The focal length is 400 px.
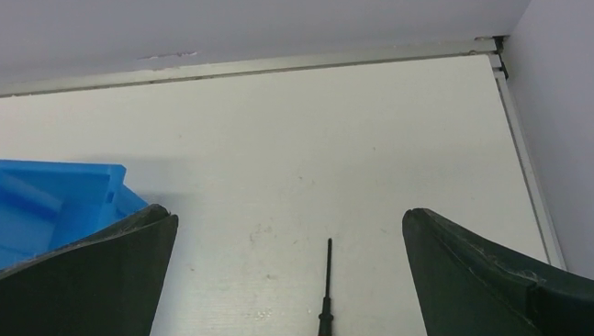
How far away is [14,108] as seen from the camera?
595 millimetres

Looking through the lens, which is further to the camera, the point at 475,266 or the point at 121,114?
the point at 121,114

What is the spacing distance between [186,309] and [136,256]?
385mm

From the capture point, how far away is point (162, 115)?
1.858 feet

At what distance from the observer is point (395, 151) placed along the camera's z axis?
51.5cm

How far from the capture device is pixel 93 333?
8.9 cm

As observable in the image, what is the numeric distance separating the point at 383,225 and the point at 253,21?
31.3cm

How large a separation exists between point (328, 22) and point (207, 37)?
0.550 feet

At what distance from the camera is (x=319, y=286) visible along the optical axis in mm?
459

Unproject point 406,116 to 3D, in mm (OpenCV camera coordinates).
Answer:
(146, -70, 533)

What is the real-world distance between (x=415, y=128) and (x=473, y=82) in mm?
111

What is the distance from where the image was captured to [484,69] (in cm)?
55.0

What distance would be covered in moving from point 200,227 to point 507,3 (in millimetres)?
493

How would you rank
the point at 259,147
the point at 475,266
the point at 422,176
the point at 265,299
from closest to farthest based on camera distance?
the point at 475,266 → the point at 265,299 → the point at 422,176 → the point at 259,147

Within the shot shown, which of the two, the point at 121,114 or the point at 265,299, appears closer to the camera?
the point at 265,299

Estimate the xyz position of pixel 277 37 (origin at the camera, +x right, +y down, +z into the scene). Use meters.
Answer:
(-0.027, -0.184, 0.558)

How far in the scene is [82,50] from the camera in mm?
563

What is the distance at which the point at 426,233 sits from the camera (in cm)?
12.1

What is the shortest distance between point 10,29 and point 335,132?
0.451 m

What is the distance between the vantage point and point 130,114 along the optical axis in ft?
1.877

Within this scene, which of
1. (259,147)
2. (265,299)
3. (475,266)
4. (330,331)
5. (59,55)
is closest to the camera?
(475,266)

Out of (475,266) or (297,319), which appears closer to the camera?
(475,266)

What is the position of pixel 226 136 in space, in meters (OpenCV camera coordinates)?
(-0.096, -0.043, 0.544)
